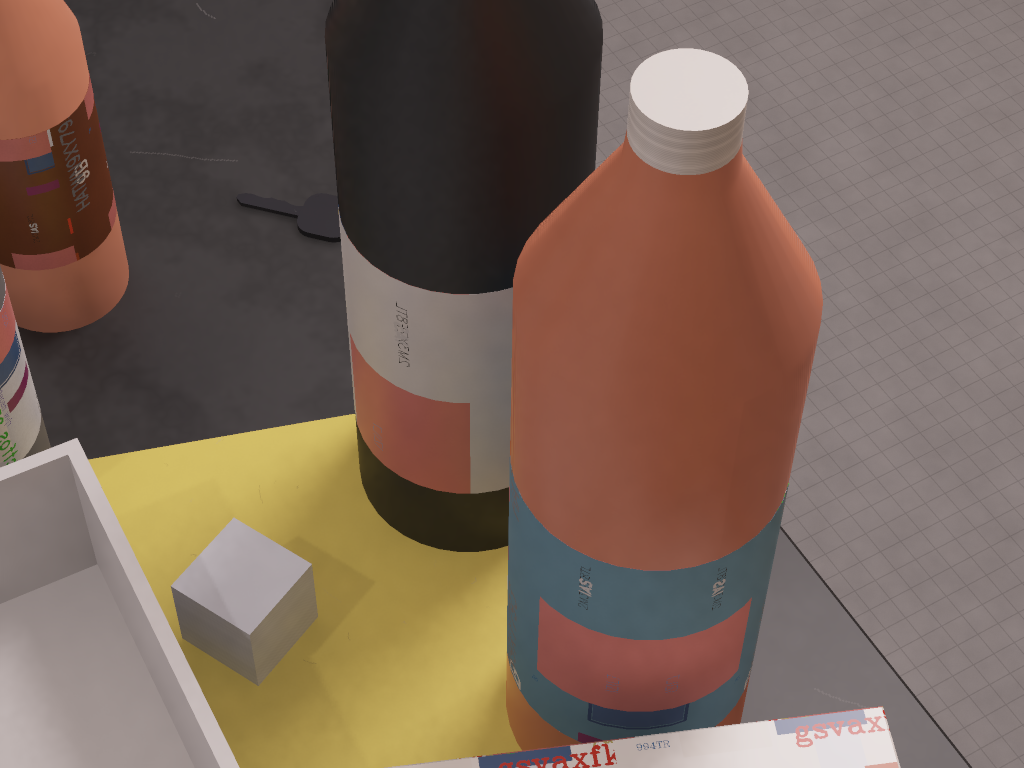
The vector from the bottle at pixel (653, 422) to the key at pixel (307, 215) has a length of 38 centimeters.
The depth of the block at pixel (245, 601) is 75 centimeters.
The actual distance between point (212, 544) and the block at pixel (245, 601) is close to 3 centimeters.
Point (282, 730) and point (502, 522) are 12 centimeters apart.
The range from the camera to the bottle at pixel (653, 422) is 56 centimeters.
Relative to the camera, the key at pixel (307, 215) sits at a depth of 91 centimeters.
